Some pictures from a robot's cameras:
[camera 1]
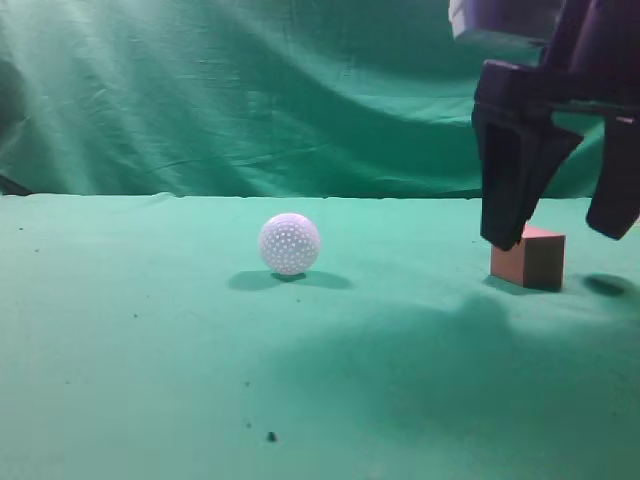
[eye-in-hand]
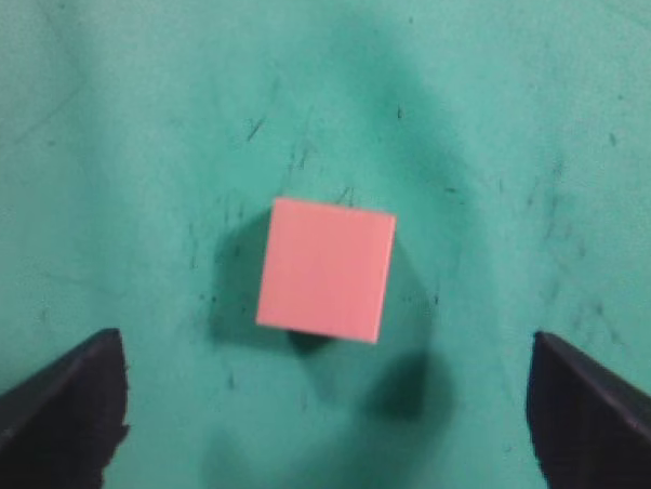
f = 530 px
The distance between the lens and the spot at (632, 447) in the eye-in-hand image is 3.3 in.
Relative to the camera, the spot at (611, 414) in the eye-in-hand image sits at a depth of 3.5 in.
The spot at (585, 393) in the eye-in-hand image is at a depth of 3.8 in.
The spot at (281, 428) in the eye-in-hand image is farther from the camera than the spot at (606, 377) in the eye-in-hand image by 2.8 in.
